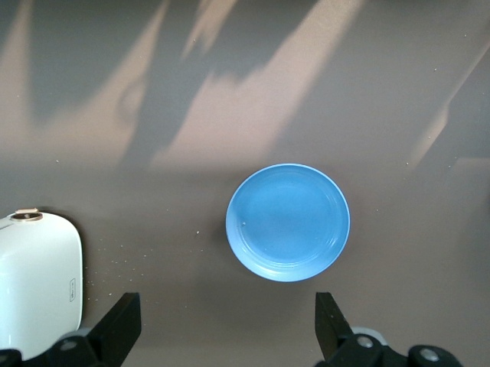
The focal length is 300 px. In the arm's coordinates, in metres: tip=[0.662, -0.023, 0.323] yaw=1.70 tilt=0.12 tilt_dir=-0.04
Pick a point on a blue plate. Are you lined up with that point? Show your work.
Blue plate: pixel (288, 222)
Where the gripper would land: (244, 184)
Error right in the image ≈ 0.070 m
Error up in the image ≈ -0.068 m
Image right, in the arm's axes = (cos(yaw), sin(yaw)) = (cos(1.70), sin(1.70)) = (-0.129, 0.992)
Image up, in the arm's axes = (-sin(yaw), cos(yaw)) = (-0.992, -0.129)
Move = error right × image right + error up × image up = 0.070 × (-0.129, 0.992) + (-0.068) × (-0.992, -0.129) = (0.058, 0.078) m
Goal = tip + move = (0.662, -0.023) + (0.058, 0.078) = (0.720, 0.055) m
Distance to move = √(0.058² + 0.078²) = 0.097 m
Lined up (within 0.02 m)? 0.097 ≥ 0.02, so no
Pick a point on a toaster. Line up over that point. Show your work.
Toaster: pixel (34, 287)
Where the gripper would land: (244, 184)
Error right in the image ≈ -0.278 m
Error up in the image ≈ -0.110 m
Image right, in the arm's axes = (cos(yaw), sin(yaw)) = (cos(1.70), sin(1.70)) = (-0.129, 0.992)
Image up, in the arm's axes = (-sin(yaw), cos(yaw)) = (-0.992, -0.129)
Move = error right × image right + error up × image up = -0.278 × (-0.129, 0.992) + (-0.110) × (-0.992, -0.129) = (0.145, -0.262) m
Goal = tip + move = (0.662, -0.023) + (0.145, -0.262) = (0.807, -0.285) m
Distance to move = √(0.145² + (-0.262)²) = 0.299 m
Lined up before moving (within 0.02 m)? 0.299 ≥ 0.02, so no
